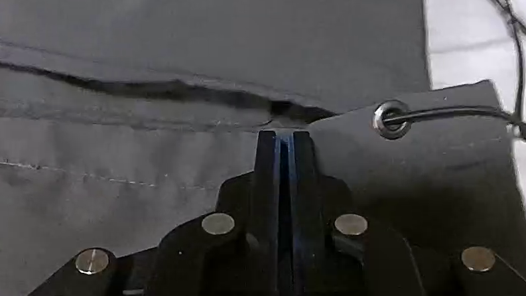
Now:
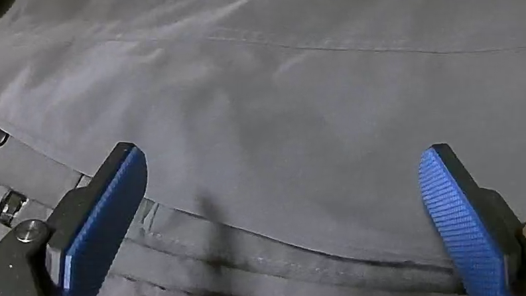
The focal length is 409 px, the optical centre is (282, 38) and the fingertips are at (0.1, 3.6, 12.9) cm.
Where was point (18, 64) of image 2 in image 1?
out of view
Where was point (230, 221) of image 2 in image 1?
[15, 57]
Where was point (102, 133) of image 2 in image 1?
out of view
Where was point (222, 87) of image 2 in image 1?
out of view
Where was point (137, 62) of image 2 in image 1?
out of view
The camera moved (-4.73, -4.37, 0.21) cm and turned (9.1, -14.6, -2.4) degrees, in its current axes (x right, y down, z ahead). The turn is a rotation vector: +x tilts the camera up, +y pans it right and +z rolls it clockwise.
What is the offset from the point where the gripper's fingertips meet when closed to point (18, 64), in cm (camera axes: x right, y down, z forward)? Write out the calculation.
In image 1: out of view, so can't triangulate
Depth ≈ 21.3 cm
Right of the camera ≈ -16.2 cm
Down from the camera ≈ 1.6 cm
Offset = (right, down, depth) - fingertips = (-16.2, 1.6, 21.3) - (0.1, 3.6, 12.9) = (-16.3, -2.0, 8.4) cm
Between the fingers? no
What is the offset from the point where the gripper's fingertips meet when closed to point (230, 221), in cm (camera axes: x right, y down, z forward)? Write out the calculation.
In image 1: (15, 57)
Lens distortion: too large to triangulate
Depth ≈ 14.8 cm
Right of the camera ≈ -2.0 cm
Down from the camera ≈ 7.2 cm
Offset = (right, down, depth) - fingertips = (-2.0, 7.2, 14.8) - (0.1, 3.6, 12.9) = (-2.1, 3.6, 1.9) cm
Between the fingers? no
